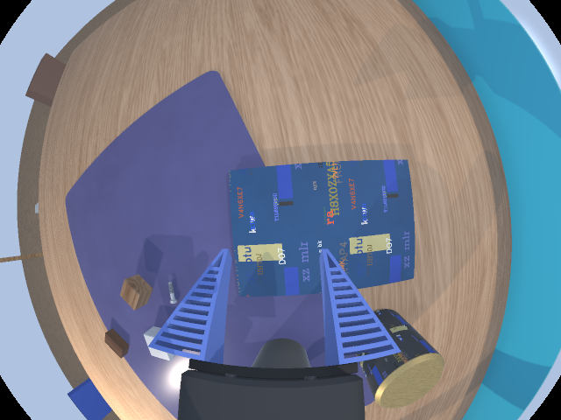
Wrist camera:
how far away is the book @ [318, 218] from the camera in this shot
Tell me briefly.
Close to 20.9 centimetres.

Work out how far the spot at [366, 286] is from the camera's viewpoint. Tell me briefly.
Roughly 20.3 centimetres from the viewpoint.

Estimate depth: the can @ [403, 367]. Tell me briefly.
Estimated at 10.8 centimetres.

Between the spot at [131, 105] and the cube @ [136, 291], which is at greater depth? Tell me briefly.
The spot at [131, 105].

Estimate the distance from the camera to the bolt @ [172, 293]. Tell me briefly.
Around 22.4 centimetres.

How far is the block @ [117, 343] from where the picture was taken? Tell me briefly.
Close to 22.0 centimetres.

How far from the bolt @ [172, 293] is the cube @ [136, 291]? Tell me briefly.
Somewhere around 5.1 centimetres.

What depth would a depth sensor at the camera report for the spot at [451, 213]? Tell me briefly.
Roughly 20.8 centimetres.

